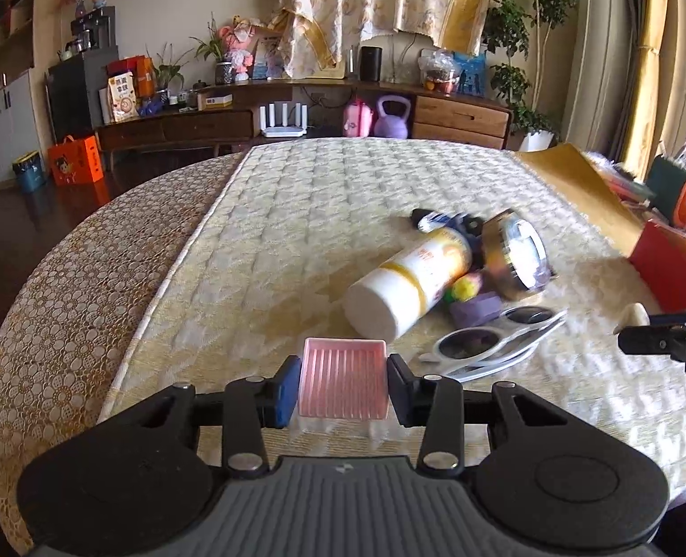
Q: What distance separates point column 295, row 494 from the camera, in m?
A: 0.05 meters
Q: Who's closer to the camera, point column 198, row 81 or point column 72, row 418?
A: point column 72, row 418
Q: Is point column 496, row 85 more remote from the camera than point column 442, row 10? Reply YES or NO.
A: YES
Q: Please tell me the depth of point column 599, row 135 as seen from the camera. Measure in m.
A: 1.27 meters
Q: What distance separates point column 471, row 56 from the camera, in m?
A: 1.45 meters
